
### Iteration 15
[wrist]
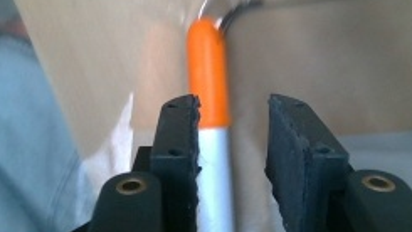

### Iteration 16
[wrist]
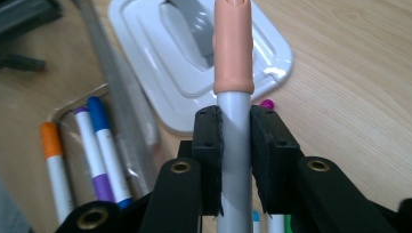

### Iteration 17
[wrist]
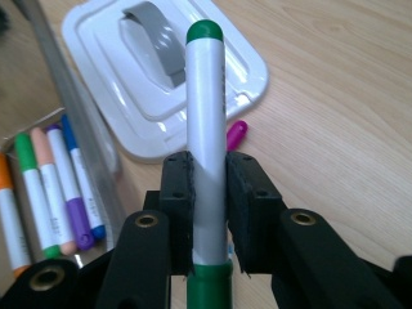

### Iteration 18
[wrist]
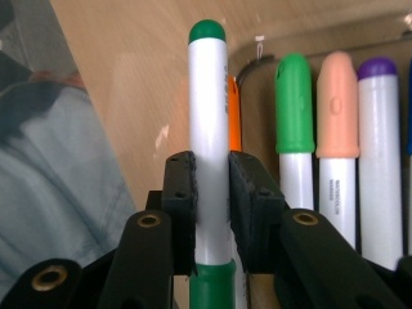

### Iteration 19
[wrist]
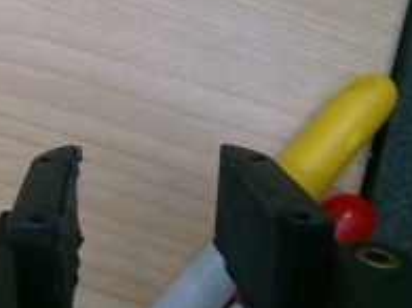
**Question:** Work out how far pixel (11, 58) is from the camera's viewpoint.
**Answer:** 151 millimetres.

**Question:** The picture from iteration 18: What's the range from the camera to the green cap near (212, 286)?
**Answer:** I'd estimate 95 millimetres.

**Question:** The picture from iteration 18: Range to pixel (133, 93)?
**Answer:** Maybe 179 millimetres.

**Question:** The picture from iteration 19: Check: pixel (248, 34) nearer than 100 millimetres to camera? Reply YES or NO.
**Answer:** NO.

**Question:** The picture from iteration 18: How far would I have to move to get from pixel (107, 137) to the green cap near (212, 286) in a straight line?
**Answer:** 127 millimetres

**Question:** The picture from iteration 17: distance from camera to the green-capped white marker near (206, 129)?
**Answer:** That's 101 millimetres.

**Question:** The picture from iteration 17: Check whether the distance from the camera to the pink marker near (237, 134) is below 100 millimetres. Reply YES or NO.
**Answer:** NO.

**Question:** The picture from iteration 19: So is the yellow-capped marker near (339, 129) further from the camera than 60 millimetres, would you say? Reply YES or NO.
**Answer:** YES.

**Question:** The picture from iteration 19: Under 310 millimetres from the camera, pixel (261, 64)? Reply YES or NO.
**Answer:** YES.

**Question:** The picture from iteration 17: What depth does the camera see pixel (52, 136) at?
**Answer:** Depth: 272 millimetres.

